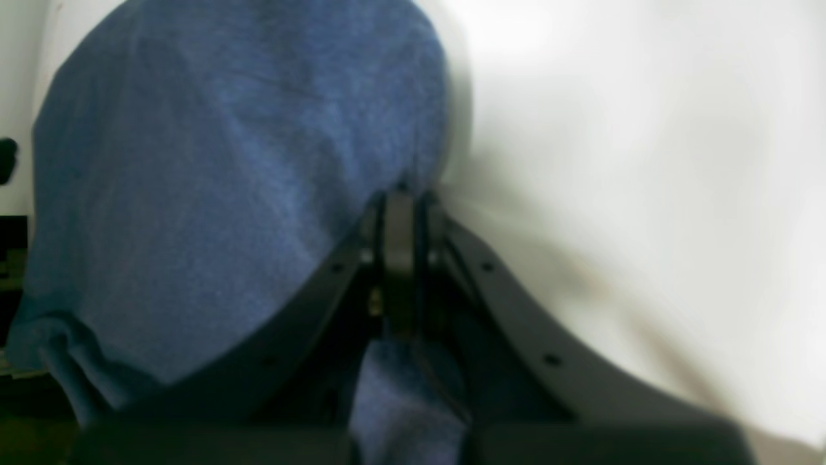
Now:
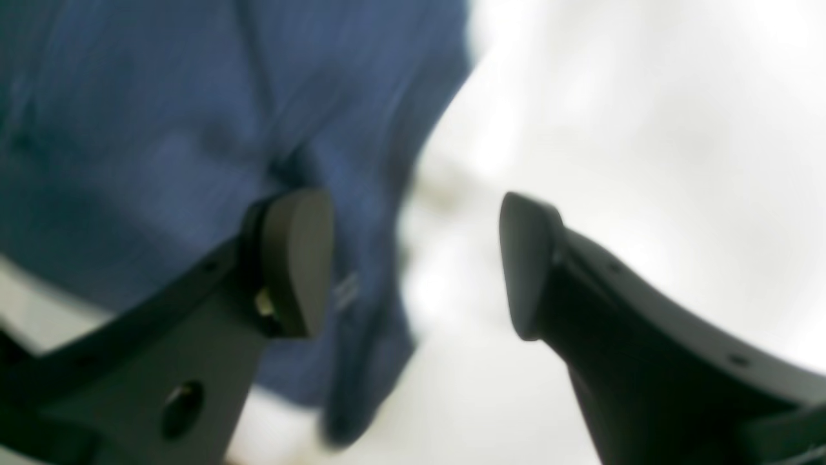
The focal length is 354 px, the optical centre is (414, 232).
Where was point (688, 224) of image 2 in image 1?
out of view
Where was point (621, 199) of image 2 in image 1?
out of view
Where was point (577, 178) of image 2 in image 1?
out of view
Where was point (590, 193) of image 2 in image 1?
out of view
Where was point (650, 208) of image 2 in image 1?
out of view
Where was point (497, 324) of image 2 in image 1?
out of view
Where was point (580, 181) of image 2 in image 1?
out of view
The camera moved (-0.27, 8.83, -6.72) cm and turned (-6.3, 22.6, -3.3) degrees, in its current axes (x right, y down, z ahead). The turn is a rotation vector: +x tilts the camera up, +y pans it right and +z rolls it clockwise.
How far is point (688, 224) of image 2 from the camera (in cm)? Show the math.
Same point in image 1: out of view, so can't triangulate
Depth ≈ 16.1 cm
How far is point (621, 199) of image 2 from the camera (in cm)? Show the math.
Same point in image 1: out of view, so can't triangulate
Depth ≈ 16.5 cm
